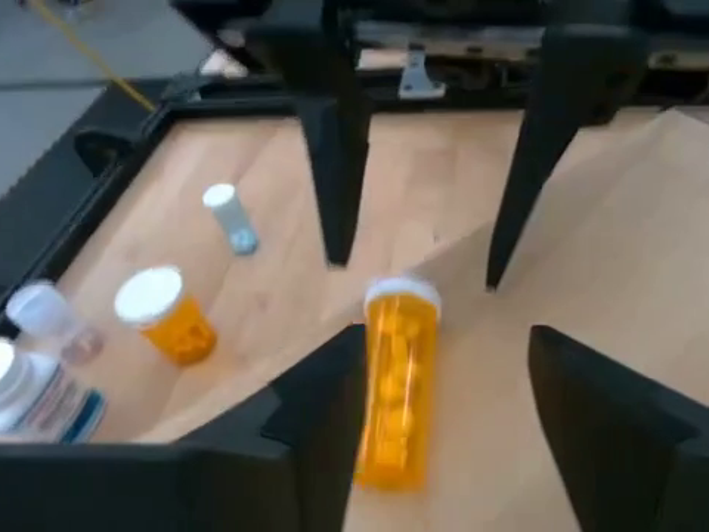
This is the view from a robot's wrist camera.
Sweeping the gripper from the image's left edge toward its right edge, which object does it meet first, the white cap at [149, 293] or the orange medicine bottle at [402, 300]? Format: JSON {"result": "the white cap"}
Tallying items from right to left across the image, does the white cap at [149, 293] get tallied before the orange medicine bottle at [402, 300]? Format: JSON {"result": "no"}
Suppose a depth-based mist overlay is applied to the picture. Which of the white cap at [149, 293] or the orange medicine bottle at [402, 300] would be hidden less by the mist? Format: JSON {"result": "the orange medicine bottle"}
